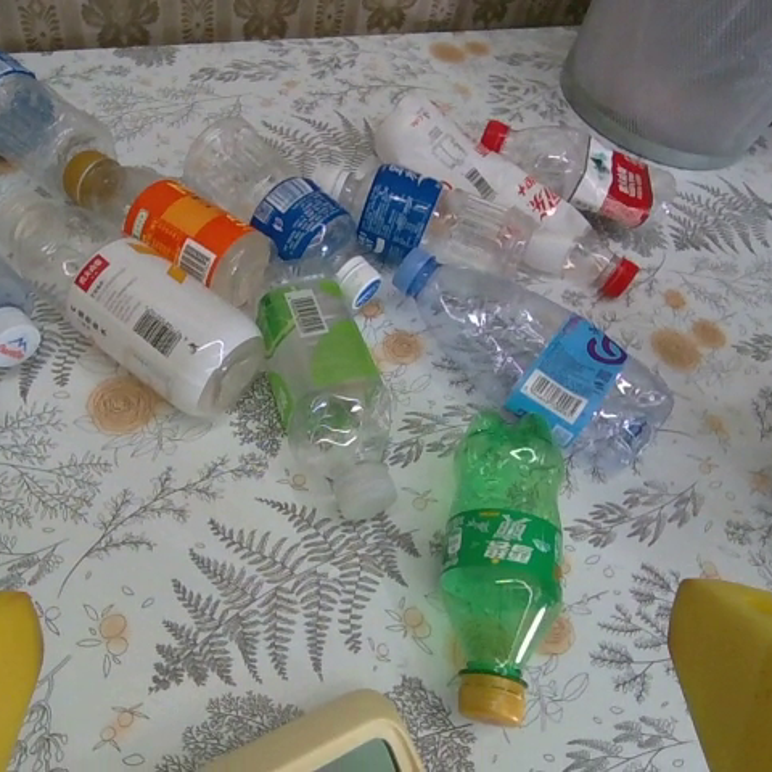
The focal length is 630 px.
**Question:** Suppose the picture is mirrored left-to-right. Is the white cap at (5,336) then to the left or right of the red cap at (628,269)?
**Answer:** Right.

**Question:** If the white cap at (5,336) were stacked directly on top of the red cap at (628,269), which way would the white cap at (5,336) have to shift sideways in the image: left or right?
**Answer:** Right.

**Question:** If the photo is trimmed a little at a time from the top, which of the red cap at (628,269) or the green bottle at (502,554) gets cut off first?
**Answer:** The red cap.

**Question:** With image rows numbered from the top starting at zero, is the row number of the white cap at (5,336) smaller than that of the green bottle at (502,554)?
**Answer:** Yes.

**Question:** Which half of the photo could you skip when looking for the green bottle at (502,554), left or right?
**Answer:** Left.

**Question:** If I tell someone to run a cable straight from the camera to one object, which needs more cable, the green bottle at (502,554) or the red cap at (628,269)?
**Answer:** The red cap.

